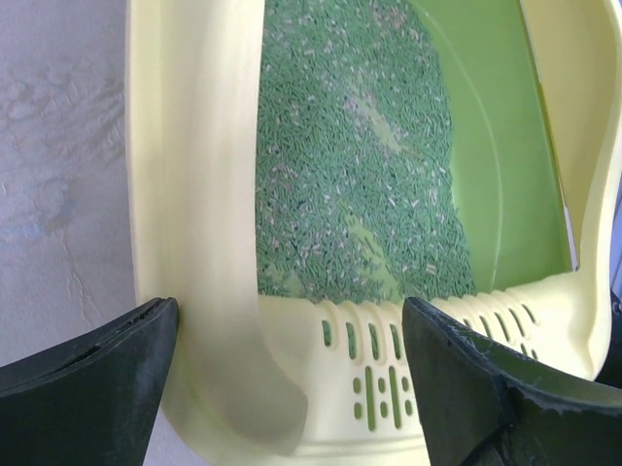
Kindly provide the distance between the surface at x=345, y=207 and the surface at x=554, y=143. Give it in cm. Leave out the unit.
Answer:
15.8
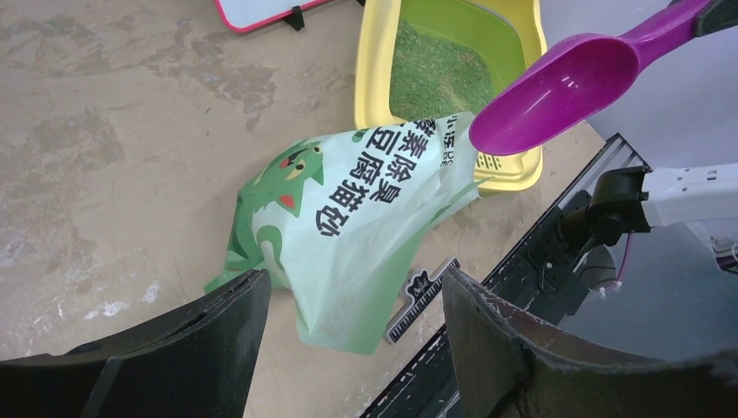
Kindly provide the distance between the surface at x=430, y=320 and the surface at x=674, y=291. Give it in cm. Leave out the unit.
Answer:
46.8
